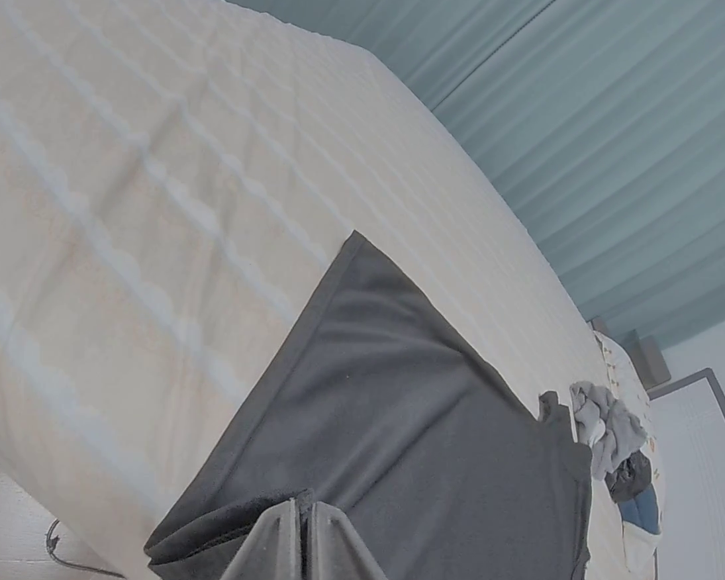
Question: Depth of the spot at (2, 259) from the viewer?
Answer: I'd say 0.123 metres.

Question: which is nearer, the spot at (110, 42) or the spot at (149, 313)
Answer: Going with the spot at (149, 313).

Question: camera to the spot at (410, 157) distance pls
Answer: Looks like 0.686 metres.

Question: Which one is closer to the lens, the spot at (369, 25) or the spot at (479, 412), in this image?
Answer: The spot at (479, 412).

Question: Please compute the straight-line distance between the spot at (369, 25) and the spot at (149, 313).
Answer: Looks like 1.857 metres.

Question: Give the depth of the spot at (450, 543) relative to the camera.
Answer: Its depth is about 0.231 metres.

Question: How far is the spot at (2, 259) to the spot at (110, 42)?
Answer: It comes to 0.296 metres.

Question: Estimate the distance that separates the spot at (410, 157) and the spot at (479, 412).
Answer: My estimate is 0.516 metres.

